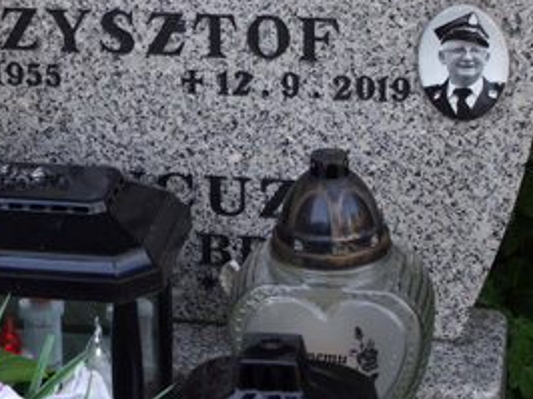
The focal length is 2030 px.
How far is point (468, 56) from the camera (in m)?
1.984
